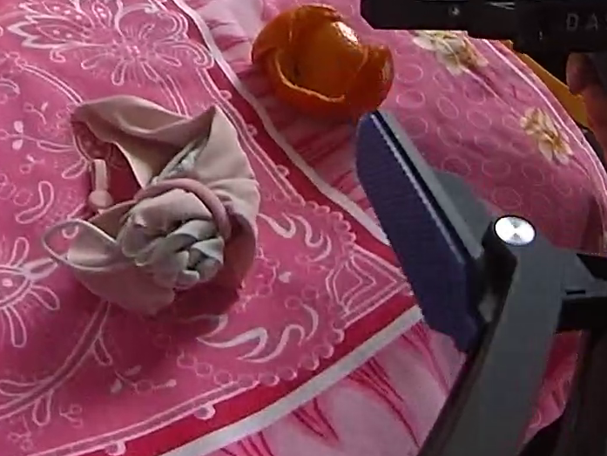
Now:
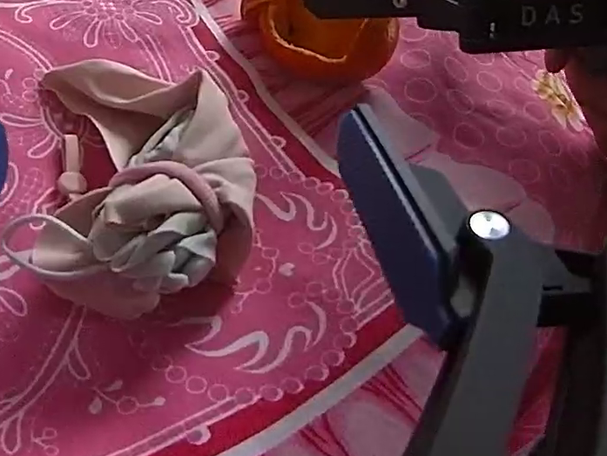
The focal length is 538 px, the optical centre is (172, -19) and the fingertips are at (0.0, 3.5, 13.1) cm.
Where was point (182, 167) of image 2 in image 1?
[196, 183]
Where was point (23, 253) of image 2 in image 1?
[61, 254]
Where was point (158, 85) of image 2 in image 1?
[176, 117]
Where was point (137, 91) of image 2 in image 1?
[158, 122]
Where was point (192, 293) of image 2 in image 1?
[202, 293]
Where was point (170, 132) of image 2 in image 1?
[186, 156]
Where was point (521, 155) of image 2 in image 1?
[504, 184]
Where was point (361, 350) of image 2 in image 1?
[348, 345]
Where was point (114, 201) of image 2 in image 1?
[139, 209]
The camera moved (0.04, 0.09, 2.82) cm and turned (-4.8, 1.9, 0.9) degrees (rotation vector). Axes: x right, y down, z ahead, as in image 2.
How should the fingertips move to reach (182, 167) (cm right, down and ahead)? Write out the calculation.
In image 1: (196, 183)
Lens distortion: too large to triangulate
Estimated depth ~ 12.7 cm
Right of the camera ~ 0.2 cm
Down from the camera ~ 4.6 cm
Offset = (right, down, depth) - fingertips = (0.2, 4.6, 12.7) - (0.0, 3.5, 13.1) = (0.2, 1.1, -0.4) cm
Between the fingers? yes
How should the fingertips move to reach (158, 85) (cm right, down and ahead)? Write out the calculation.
In image 1: (176, 117)
Lens distortion: too large to triangulate
Estimated depth ~ 17.4 cm
Right of the camera = (x - centre x) * depth / focal length = (158 - 172) * 17.4 / 538 = -0.5 cm
Down from the camera = (y - centre y) * depth / focal length = (85 - (-19)) * 17.4 / 538 = 3.4 cm
Offset = (right, down, depth) - fingertips = (-0.5, 3.4, 17.4) - (0.0, 3.5, 13.1) = (-0.5, -0.1, 4.3) cm
Between the fingers? no
